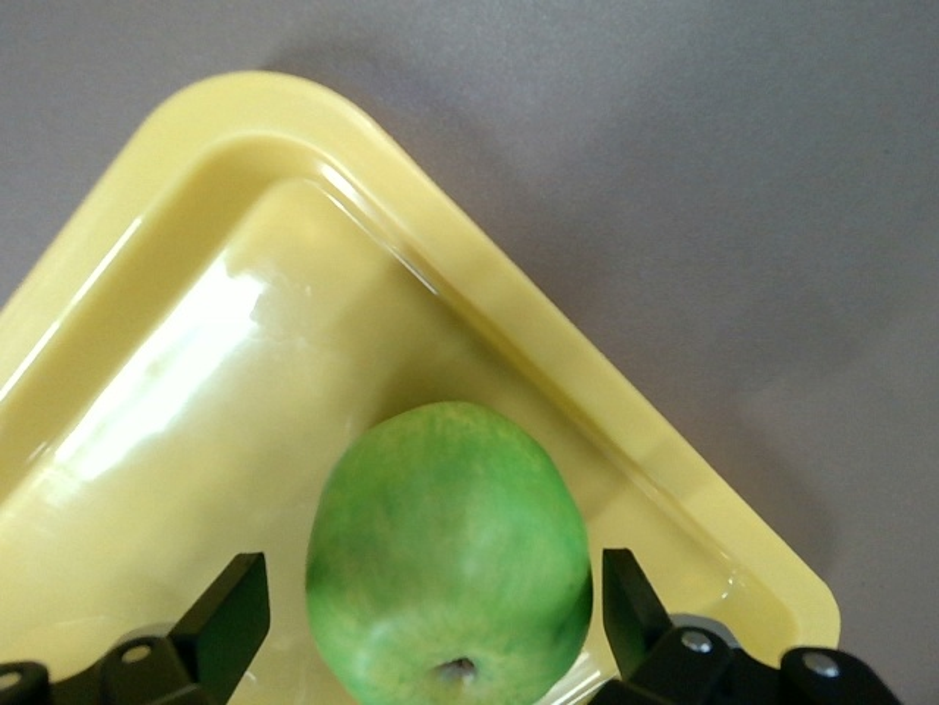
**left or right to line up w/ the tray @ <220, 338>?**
left

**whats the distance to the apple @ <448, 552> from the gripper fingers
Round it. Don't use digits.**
four centimetres

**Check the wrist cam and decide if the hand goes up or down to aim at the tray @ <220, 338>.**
up

